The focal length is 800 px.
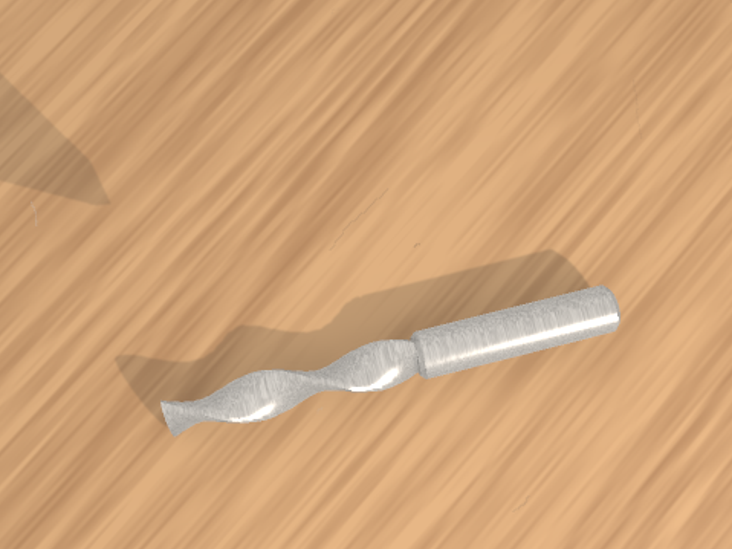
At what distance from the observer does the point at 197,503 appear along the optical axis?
0.20m

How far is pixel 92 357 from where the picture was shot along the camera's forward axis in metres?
0.21

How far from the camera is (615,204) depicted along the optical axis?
219mm

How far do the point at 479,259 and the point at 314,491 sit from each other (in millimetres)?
75

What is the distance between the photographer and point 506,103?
0.22 metres

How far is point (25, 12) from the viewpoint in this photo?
218 millimetres

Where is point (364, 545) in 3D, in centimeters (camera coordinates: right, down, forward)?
(0.0, 6.9, 20.5)

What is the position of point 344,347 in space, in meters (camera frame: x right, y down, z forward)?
(-0.006, 0.019, 0.211)

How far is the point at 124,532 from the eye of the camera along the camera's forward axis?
0.665 ft

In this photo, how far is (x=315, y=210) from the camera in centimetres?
21.5

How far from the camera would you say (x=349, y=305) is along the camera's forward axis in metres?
0.21

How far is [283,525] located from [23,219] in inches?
4.14

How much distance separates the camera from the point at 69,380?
0.21 metres

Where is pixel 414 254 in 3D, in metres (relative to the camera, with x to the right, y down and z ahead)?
(0.013, -0.005, 0.215)
